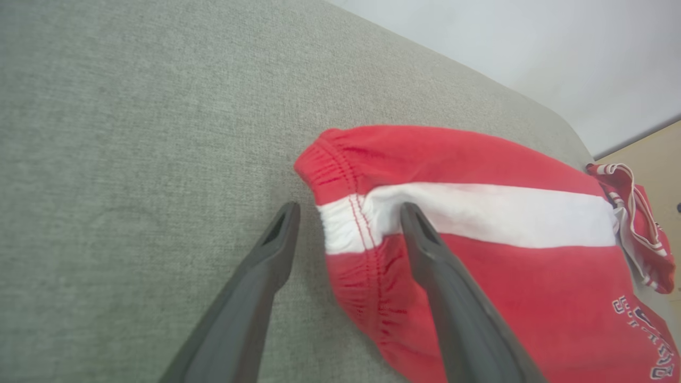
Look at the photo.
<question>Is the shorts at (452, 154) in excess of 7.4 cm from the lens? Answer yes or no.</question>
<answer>yes</answer>
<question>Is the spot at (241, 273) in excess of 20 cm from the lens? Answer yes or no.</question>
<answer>no</answer>
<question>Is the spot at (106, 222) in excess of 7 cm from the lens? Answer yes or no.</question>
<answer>yes</answer>
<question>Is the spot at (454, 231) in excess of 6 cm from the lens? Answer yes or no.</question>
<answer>yes</answer>
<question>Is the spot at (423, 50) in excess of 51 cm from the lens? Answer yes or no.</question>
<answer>no</answer>
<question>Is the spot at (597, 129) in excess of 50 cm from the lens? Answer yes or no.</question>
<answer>yes</answer>
